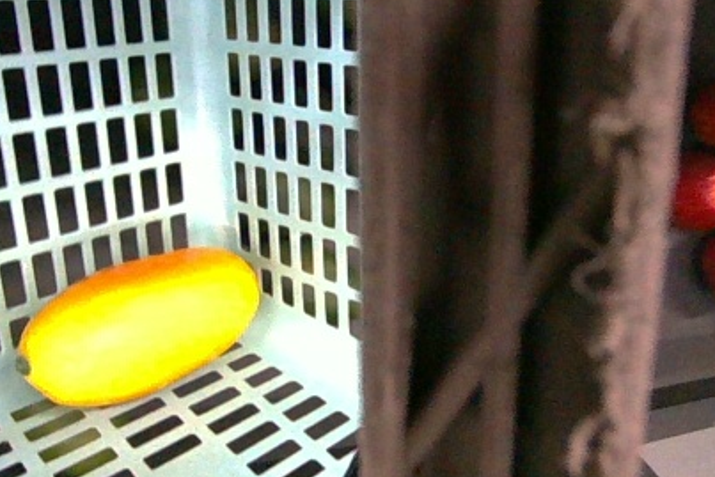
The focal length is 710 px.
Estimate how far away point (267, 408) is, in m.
0.295
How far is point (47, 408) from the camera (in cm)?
29.6
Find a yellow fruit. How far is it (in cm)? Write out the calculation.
Location: (137, 325)
Edge pixels: (29, 380), (251, 269)
Apparent size = sqrt((251 - 29)^2 + (380 - 269)^2) = 248 px
Actual size ≈ 10.1 cm
Distance from the camera = focal length * actual size / apparent size = 710 * 10.1 / 248 = 28.9 cm
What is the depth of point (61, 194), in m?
0.307
